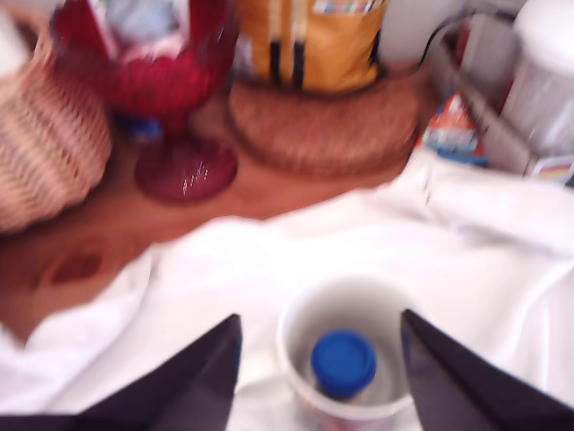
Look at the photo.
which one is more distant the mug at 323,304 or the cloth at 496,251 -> the cloth
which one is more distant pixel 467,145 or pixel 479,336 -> pixel 467,145
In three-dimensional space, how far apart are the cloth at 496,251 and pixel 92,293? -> ~31.0 centimeters
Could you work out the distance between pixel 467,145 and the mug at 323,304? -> ~24.5 centimeters
